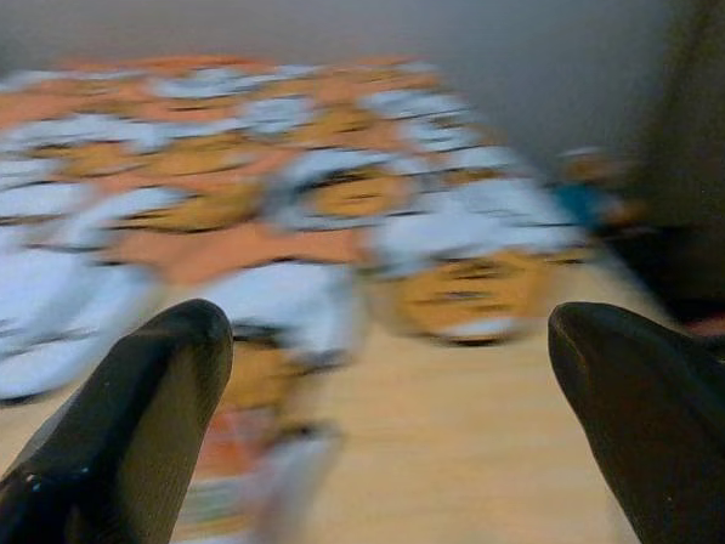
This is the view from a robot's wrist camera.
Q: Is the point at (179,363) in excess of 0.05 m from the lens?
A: yes
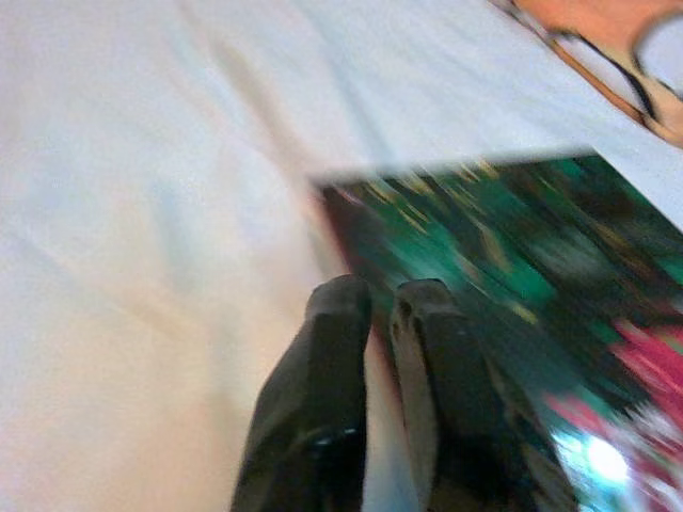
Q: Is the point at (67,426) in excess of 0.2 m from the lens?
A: no
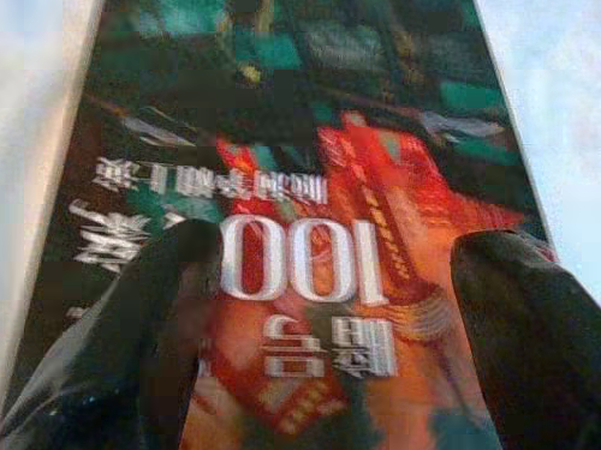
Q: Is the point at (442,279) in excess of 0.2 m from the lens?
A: no
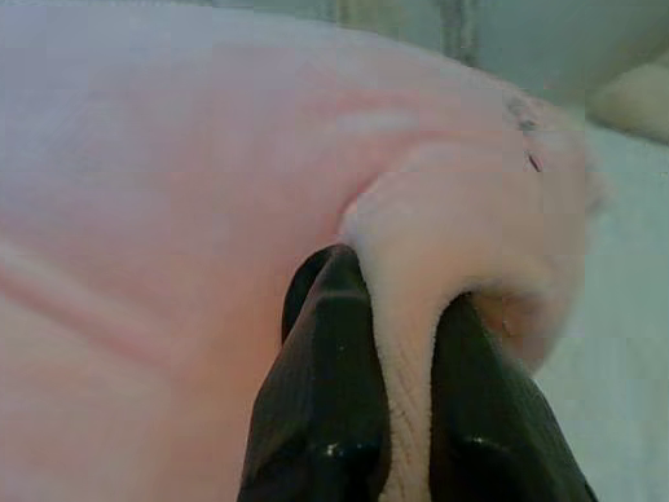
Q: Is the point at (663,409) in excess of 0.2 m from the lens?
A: yes
